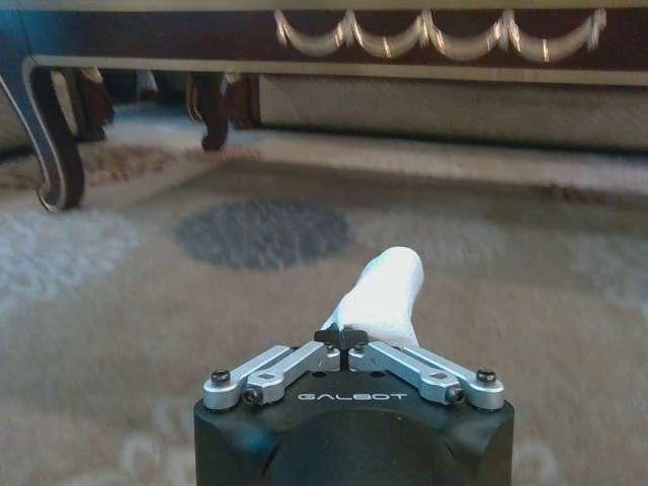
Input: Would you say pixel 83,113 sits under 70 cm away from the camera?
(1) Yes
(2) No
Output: 2
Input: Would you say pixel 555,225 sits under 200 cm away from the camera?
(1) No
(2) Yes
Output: 2
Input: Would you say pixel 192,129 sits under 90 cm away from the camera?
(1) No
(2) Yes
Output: 1
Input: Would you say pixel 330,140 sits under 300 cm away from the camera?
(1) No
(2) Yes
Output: 2
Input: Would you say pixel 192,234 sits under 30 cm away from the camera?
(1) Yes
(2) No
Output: 2
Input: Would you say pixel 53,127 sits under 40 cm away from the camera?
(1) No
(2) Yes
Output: 1
